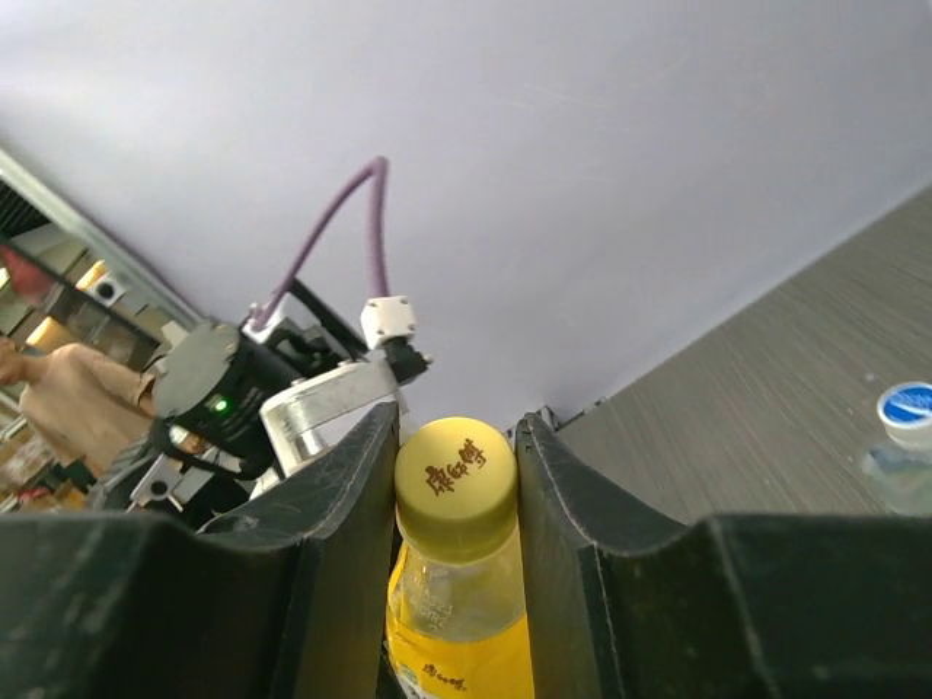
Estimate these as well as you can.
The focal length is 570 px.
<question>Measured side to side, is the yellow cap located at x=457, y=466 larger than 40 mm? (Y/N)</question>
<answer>N</answer>
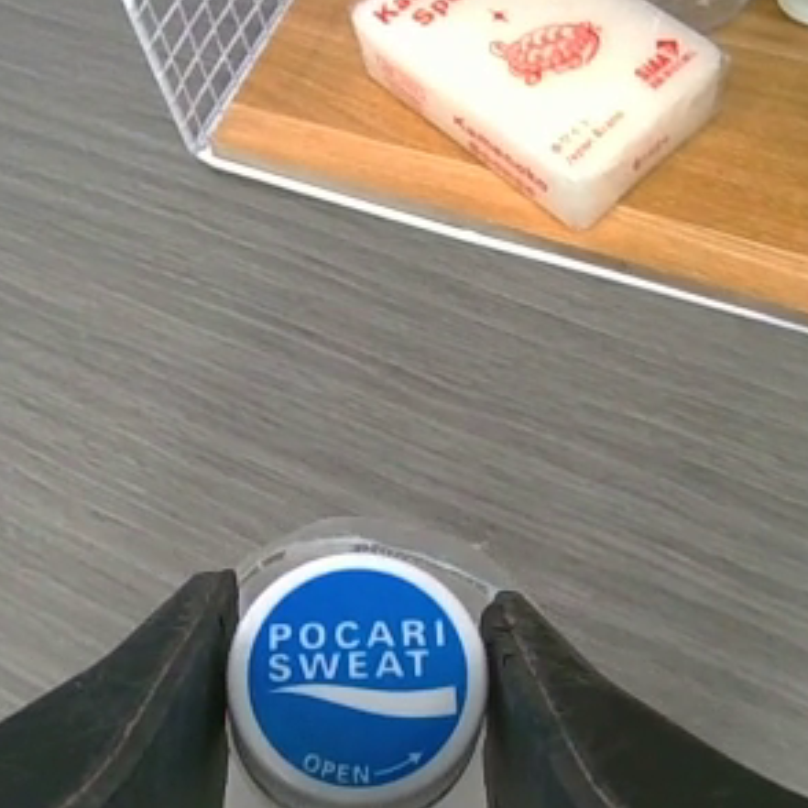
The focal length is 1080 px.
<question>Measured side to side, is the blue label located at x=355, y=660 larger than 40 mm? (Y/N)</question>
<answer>N</answer>
